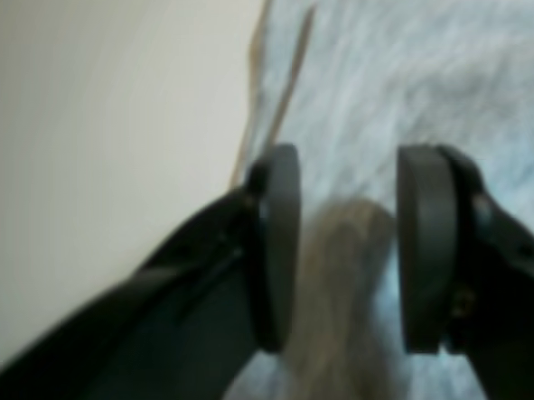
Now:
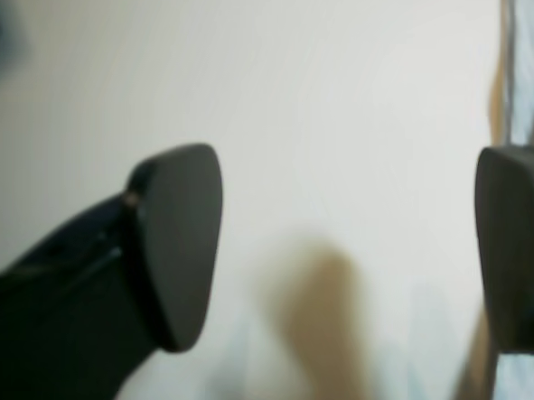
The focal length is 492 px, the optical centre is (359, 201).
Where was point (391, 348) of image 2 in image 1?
out of view
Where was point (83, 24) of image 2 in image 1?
out of view
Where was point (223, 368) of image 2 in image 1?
out of view
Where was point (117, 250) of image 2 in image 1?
on the gripper
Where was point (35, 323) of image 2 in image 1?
on the gripper
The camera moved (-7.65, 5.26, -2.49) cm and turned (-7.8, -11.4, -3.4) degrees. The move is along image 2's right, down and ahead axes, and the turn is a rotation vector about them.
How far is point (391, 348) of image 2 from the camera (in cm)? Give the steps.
Match in image 1: out of view, so can't triangulate
Depth by eye ~ 18.1 cm
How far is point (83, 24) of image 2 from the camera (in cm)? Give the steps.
Match in image 1: out of view, so can't triangulate
Depth by eye ~ 30.8 cm
